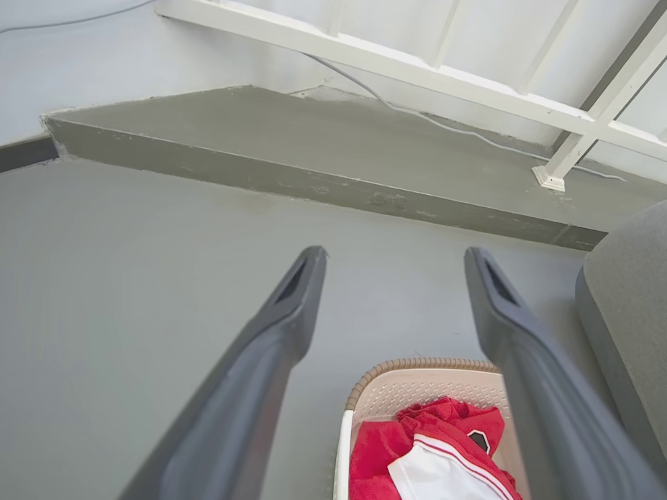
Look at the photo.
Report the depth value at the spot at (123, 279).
533 millimeters
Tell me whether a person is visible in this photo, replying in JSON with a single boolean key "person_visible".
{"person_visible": false}
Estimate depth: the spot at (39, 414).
416 millimeters
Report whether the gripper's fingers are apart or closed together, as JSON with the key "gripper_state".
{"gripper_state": "apart"}
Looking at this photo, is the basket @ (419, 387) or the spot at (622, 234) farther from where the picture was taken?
the spot at (622, 234)
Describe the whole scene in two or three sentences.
Two dark grey gripper fingers reach over a smooth grey floor, with a light-coloured basket holding red and white fabric below them. Behind is a low raised grey ledge with a white railing and a loose cable running along it, against a white wall. A grey rounded object that looks upholstered sits at the right edge.
